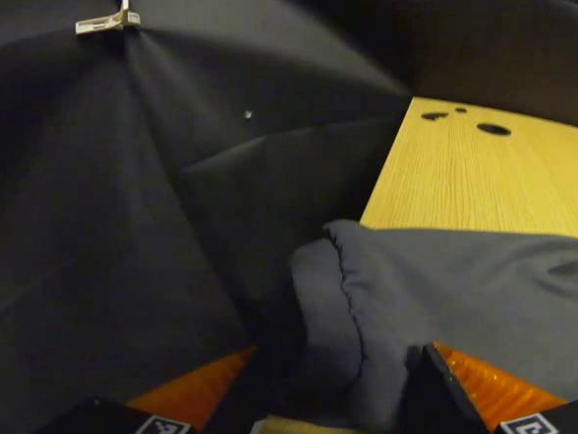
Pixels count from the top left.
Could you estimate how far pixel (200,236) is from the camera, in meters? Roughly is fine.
0.50 m
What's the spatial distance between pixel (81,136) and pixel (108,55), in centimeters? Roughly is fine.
13 cm
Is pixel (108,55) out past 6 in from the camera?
Yep
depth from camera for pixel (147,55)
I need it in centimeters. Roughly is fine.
38 cm
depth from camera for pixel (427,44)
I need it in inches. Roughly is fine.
16 in
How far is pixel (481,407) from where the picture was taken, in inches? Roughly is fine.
3 in
